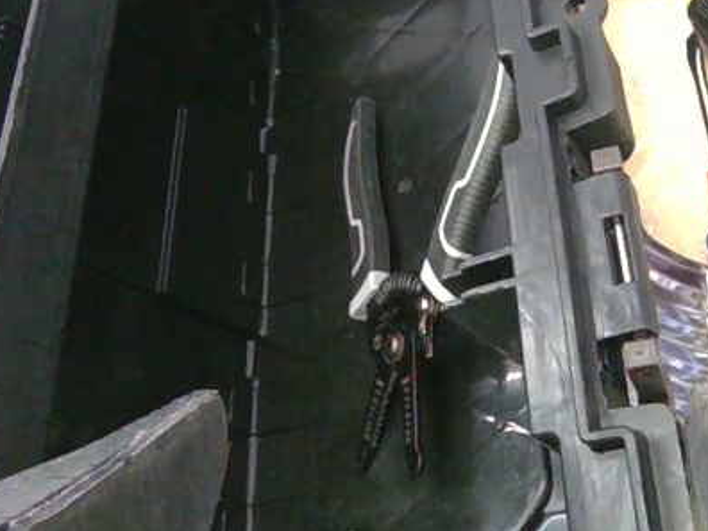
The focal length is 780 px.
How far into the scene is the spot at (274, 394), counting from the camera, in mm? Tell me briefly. The distance between the lens and the spot at (274, 394) is 343 millimeters.
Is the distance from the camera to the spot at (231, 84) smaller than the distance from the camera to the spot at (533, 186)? No
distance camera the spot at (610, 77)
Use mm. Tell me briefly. The spot at (610, 77) has a depth from the camera of 179 millimeters.
